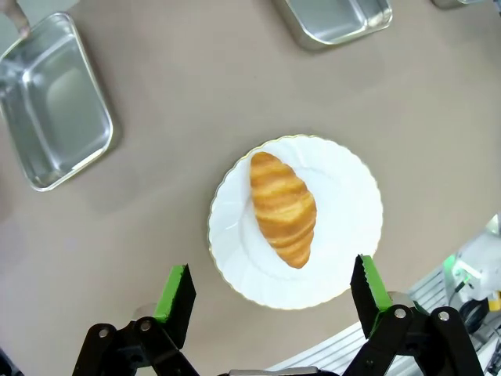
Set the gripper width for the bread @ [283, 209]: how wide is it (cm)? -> 6.7 centimetres
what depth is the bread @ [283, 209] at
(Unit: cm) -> 29.4 centimetres
